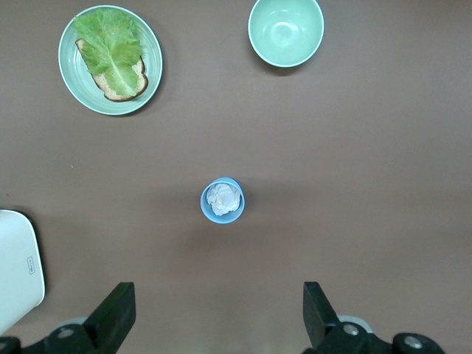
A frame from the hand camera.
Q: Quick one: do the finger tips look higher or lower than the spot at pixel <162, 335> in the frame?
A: In the frame, the finger tips appear higher than the spot at pixel <162, 335>.
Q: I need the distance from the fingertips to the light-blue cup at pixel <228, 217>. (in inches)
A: The gap between the jaw tips and the light-blue cup at pixel <228, 217> is about 15.2 in.
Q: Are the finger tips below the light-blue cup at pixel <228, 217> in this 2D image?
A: Yes.
